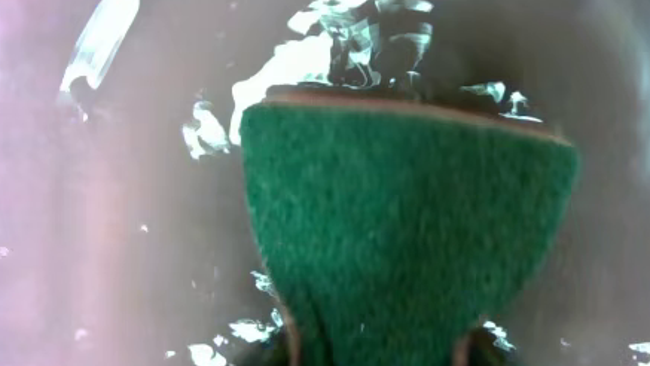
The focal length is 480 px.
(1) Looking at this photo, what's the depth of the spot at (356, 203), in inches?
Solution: 3.2
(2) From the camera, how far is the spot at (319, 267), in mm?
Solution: 83
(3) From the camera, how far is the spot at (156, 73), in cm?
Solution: 10.5
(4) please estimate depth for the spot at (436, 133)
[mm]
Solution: 80
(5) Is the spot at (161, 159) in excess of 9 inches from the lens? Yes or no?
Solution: no
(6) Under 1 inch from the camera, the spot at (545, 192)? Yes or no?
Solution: no
